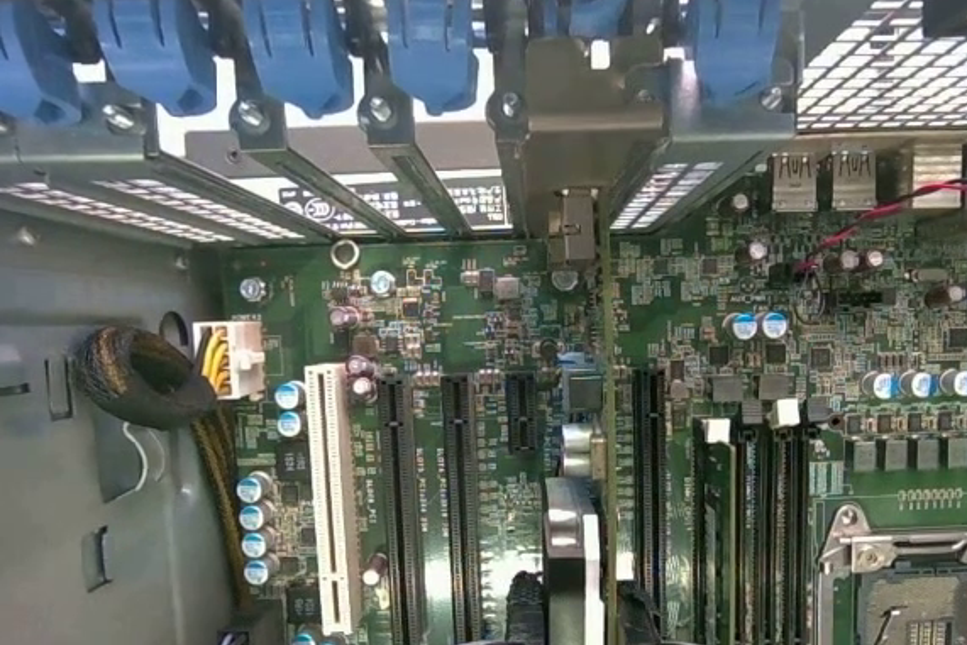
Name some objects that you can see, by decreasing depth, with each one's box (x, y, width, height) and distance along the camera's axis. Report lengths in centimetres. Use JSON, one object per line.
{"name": "black pcie slot", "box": [440, 376, 43, 267], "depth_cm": 21.7}
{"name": "cylindrical capacitor", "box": [860, 371, 38, 30], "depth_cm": 21.7}
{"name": "cylindrical capacitor", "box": [899, 371, 36, 29], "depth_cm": 21.6}
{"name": "cylindrical capacitor", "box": [244, 554, 35, 32], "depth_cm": 21.6}
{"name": "black pcie slot", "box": [632, 369, 35, 264], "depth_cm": 21.5}
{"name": "cylindrical capacitor", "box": [239, 501, 37, 31], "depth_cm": 21.4}
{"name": "cylindrical capacitor", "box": [723, 313, 34, 29], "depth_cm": 21.3}
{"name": "cylindrical capacitor", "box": [235, 471, 39, 33], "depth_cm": 21.3}
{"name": "cylindrical capacitor", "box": [925, 284, 42, 24], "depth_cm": 21.2}
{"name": "cylindrical capacitor", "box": [274, 381, 31, 29], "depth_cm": 21.1}
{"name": "white pci slot", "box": [305, 364, 56, 271], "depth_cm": 20.9}

